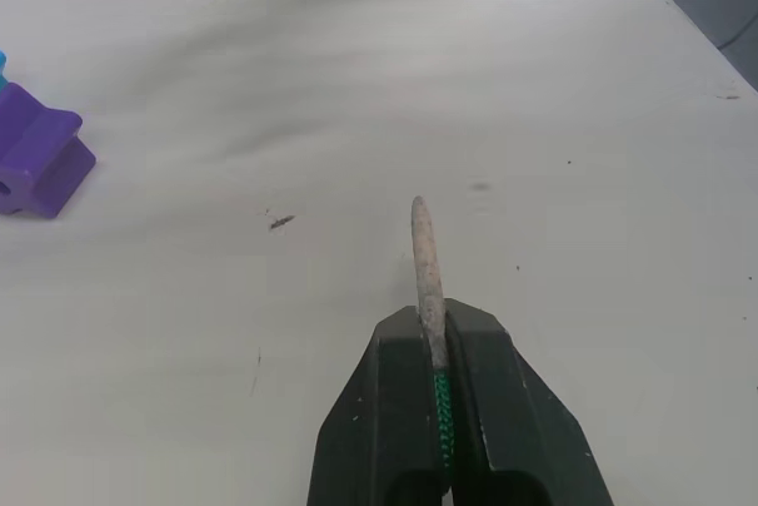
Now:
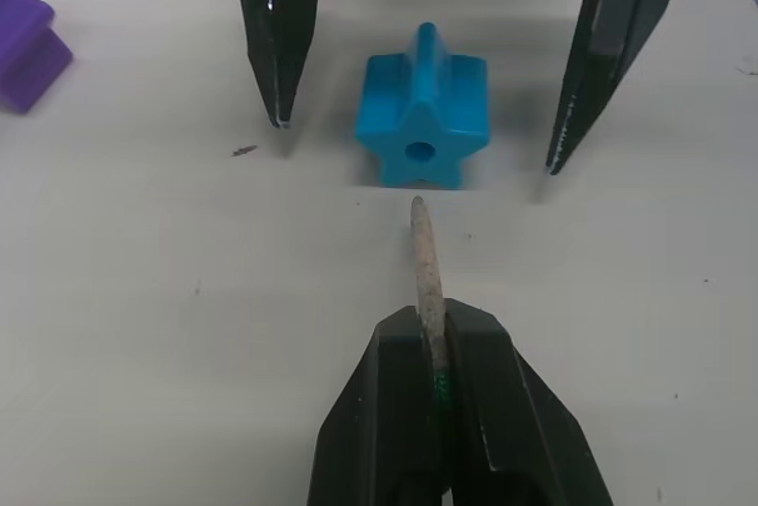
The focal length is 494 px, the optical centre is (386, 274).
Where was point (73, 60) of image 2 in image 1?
[97, 164]
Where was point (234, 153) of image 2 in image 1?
[272, 225]
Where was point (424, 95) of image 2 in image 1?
moved
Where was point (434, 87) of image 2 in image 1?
moved
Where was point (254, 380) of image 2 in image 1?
hidden
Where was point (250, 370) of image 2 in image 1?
hidden
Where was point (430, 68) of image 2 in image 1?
moved
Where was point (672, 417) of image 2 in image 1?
out of view
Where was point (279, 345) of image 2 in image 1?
hidden
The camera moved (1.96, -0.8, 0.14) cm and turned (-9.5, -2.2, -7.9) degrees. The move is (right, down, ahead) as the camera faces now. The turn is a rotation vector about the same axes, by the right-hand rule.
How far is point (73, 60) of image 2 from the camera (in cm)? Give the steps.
In image 1: (97, 164)
Lens distortion: small
With the camera's turn undone = (97, 164) rotated by (9.5, 2.2, 7.9) degrees = (130, 38)
Disparity in x = 130 - 73 = 57 px
Pixels from centre = 130 - 386 = -256 px
Depth = (focal length × move right - pixels from centre × move ahead) / disparity = (494 × 1.96 - (-256) × 0.14) / 57 = (968.24 - (-35.84)) / 57 = 1004.08 / 57 = 17.6 cm
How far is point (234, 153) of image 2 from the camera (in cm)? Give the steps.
In image 1: (272, 225)
Lens distortion: small
With the camera's turn undone = (272, 225) rotated by (9.5, 2.2, 7.9) degrees = (302, 127)
Disparity in x = 302 - 234 = 68 px
Pixels from centre = 302 - 386 = -84 px
Depth = (focal length × move right - pixels from centre × move ahead) / disparity = (494 × 1.96 - (-84) × 0.14) / 68 = (968.24 - (-11.76)) / 68 = 980 / 68 = 14.4 cm
